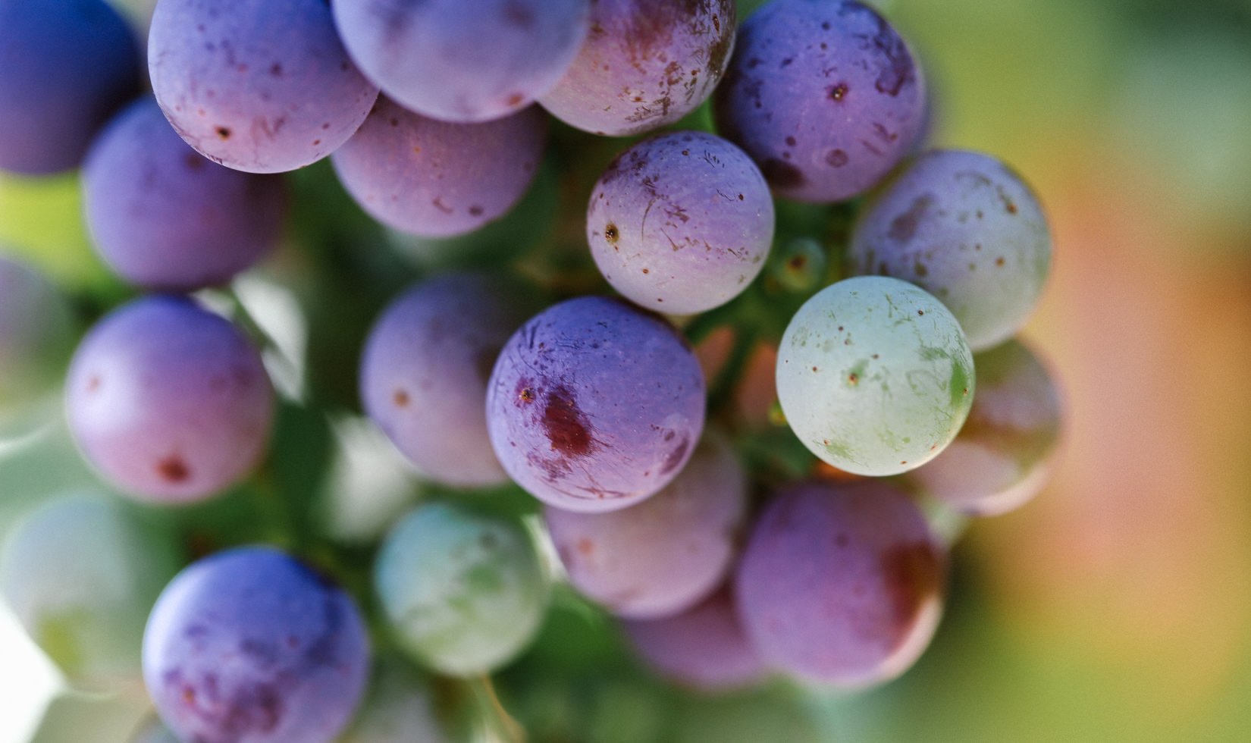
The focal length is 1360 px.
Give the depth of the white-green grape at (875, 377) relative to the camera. About 8.5 centimeters from the camera.
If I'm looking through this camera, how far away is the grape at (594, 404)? It's about 9.0 centimeters away.
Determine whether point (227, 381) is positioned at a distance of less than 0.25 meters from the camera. Yes
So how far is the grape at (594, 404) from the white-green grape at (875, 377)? About 1.8 centimeters apart.
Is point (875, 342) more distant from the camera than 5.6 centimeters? Yes
